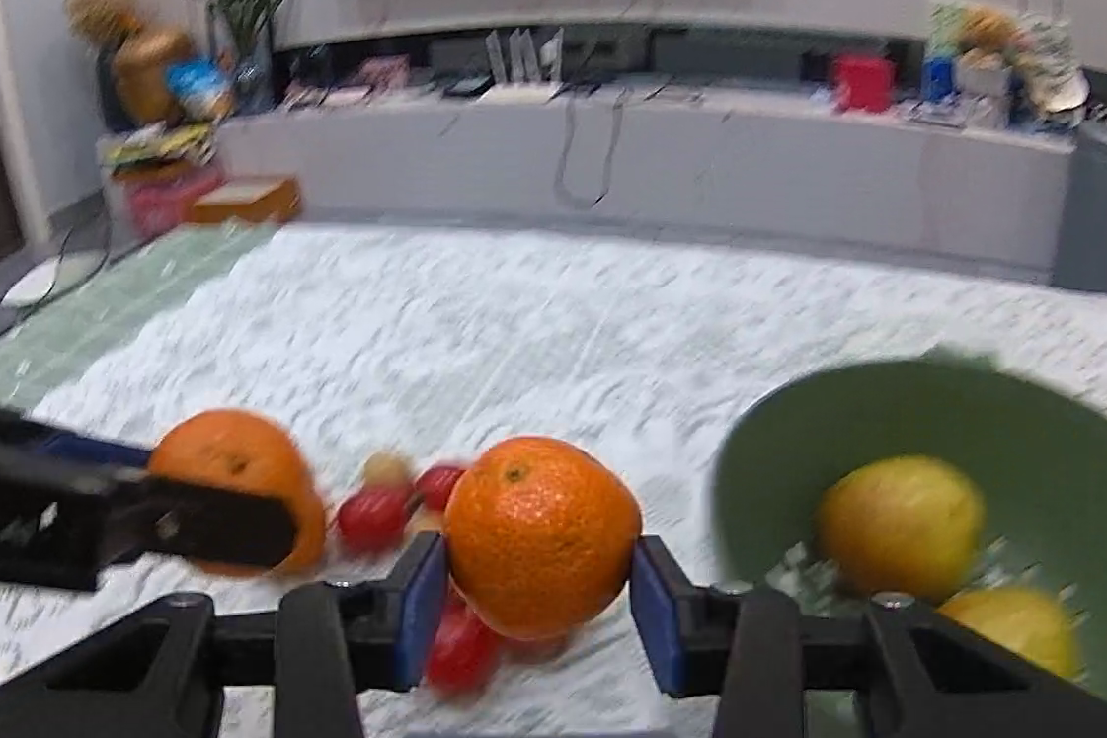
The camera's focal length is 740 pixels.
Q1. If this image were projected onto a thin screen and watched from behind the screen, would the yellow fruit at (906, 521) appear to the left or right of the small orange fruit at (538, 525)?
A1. Left

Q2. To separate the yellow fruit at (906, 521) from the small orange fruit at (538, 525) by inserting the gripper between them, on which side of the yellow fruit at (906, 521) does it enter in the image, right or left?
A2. Left

